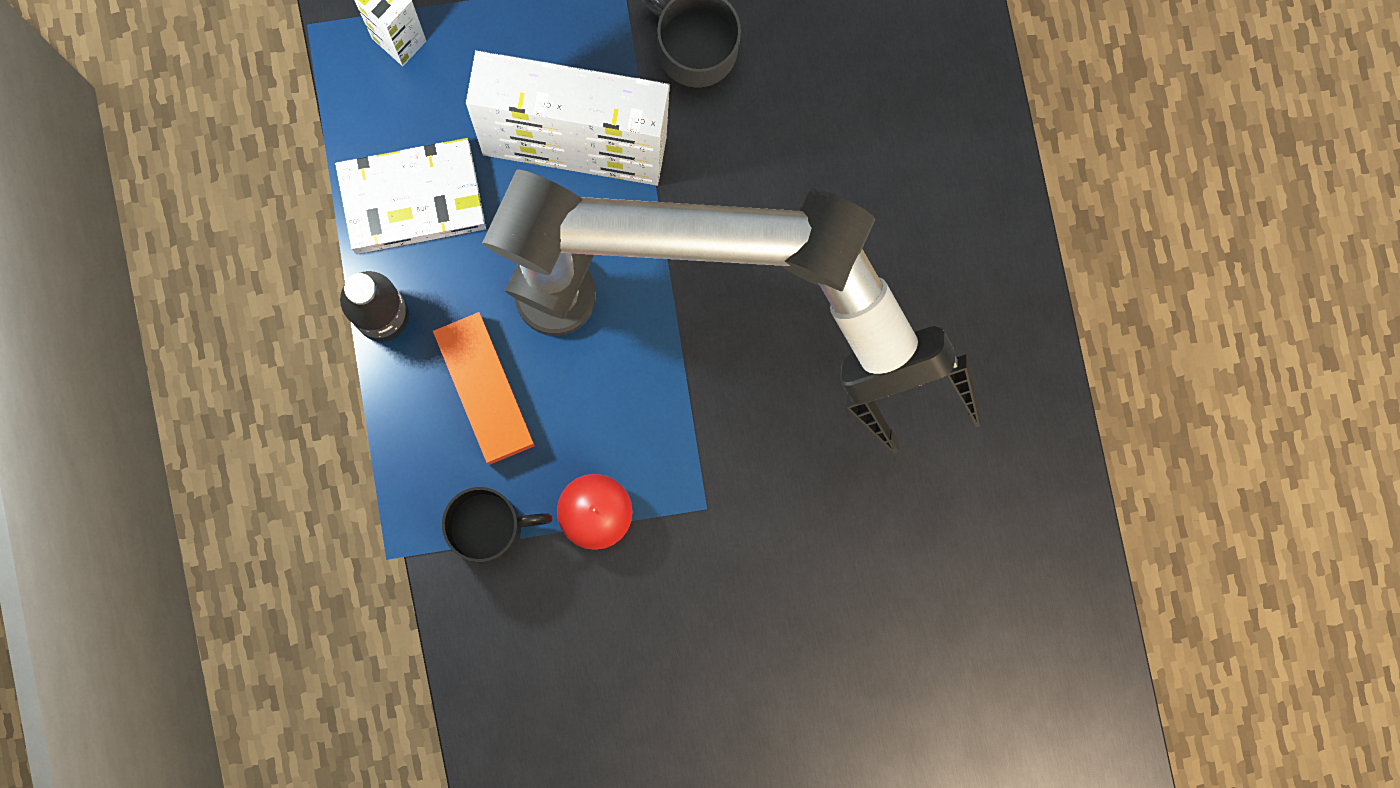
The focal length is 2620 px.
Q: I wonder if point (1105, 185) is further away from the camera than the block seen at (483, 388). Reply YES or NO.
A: YES
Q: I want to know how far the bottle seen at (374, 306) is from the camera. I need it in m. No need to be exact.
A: 2.7 metres
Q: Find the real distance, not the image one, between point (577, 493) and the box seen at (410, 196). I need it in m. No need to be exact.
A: 0.4 metres
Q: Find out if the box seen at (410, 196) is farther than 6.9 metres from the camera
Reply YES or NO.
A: NO
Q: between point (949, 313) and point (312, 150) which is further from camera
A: point (312, 150)
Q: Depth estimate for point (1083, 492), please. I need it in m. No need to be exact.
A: 2.9 metres
